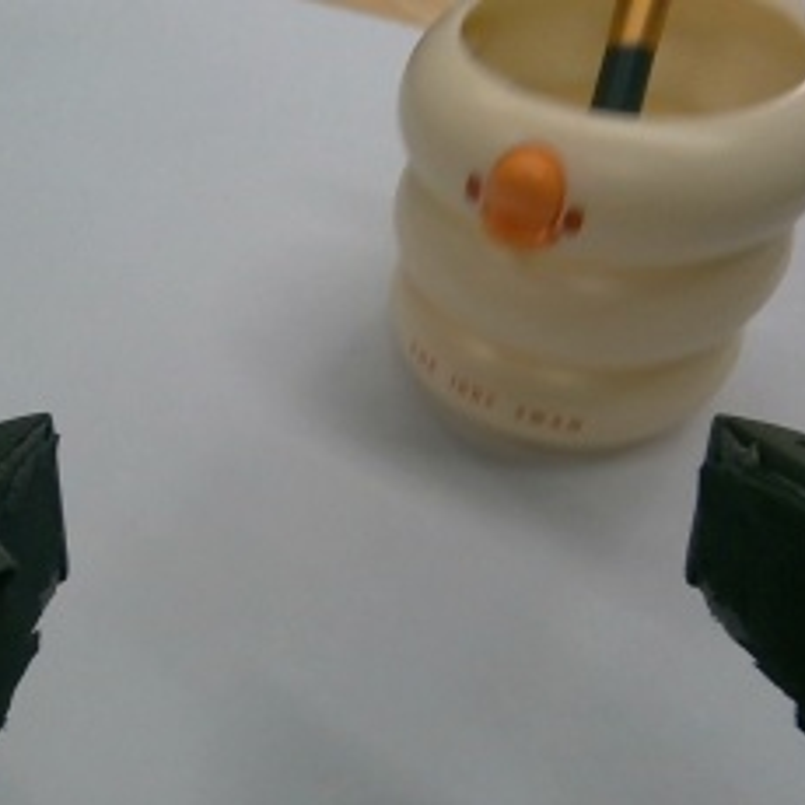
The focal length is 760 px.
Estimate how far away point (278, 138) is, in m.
0.341
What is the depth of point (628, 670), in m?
0.181
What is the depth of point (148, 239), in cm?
29.9
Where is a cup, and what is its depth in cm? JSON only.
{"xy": [596, 222], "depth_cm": 15.8}
